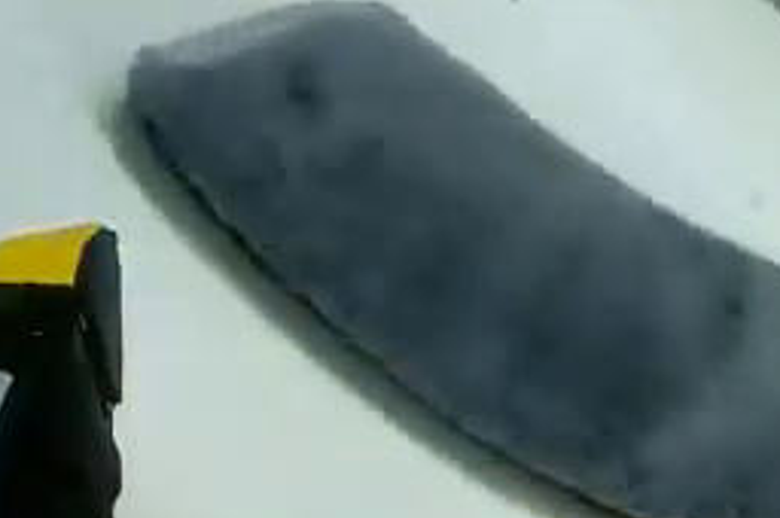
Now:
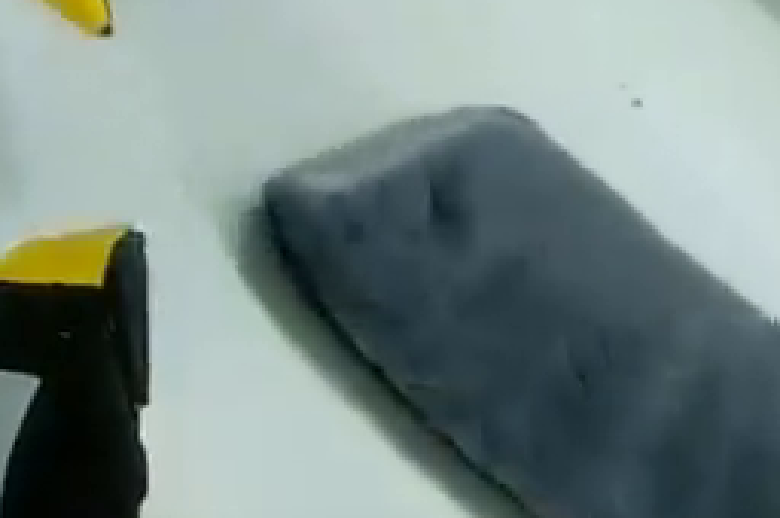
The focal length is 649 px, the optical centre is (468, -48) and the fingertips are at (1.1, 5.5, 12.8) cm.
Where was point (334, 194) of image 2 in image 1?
[194, 71]
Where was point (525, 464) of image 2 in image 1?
[382, 325]
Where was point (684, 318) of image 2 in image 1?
[552, 196]
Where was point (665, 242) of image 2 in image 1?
[538, 128]
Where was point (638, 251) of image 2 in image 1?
[508, 136]
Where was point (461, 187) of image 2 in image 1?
[318, 71]
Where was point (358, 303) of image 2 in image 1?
[216, 171]
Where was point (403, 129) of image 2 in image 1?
[266, 16]
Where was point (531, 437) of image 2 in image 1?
[389, 300]
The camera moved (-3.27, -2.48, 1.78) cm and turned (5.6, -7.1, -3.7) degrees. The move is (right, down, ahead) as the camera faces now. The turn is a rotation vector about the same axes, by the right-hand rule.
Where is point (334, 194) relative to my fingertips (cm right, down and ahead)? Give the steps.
Match in image 1: (194, 71)
Lens distortion: too large to triangulate
Depth by eye ≈ 20.3 cm
Right of the camera ≈ -4.5 cm
Down from the camera ≈ 8.1 cm
Offset = (right, down, depth) - fingertips = (-4.5, 8.1, 20.3) - (1.1, 5.5, 12.8) = (-5.6, 2.6, 7.5) cm
Between the fingers? no
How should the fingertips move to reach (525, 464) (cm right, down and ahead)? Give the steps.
Match in image 1: (382, 325)
Lens distortion: too large to triangulate
Depth by eye ≈ 16.3 cm
Right of the camera ≈ 1.9 cm
Down from the camera ≈ 16.8 cm
Offset = (right, down, depth) - fingertips = (1.9, 16.8, 16.3) - (1.1, 5.5, 12.8) = (0.8, 11.3, 3.5) cm
Between the fingers? no
